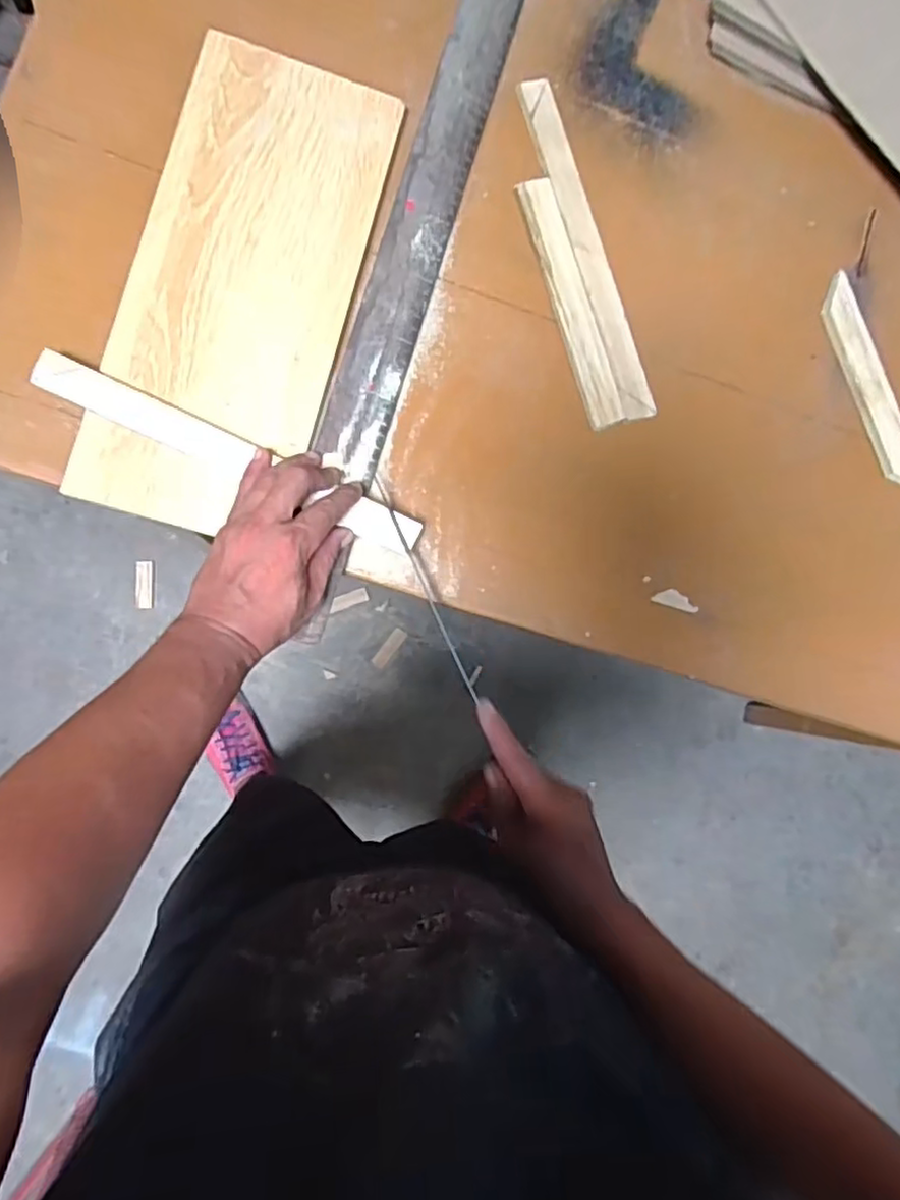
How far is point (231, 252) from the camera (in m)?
0.510
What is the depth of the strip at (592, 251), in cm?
56.9
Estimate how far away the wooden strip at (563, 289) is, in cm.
56.3
